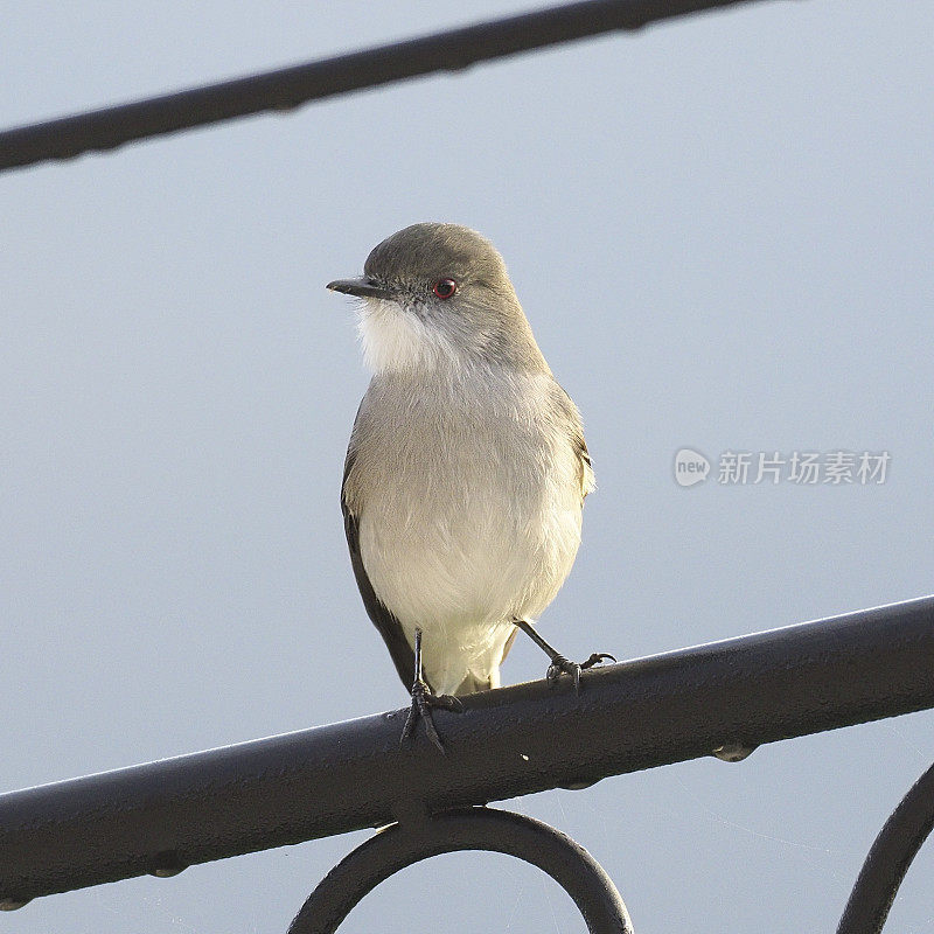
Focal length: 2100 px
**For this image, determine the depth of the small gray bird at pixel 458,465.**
about 0.484 meters

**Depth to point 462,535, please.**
about 0.485 meters

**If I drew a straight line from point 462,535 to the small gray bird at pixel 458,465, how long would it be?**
about 0.016 meters

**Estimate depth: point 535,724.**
about 0.309 meters

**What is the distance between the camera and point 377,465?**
about 0.498 meters

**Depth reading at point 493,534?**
about 0.486 meters

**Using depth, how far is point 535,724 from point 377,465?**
about 0.195 meters

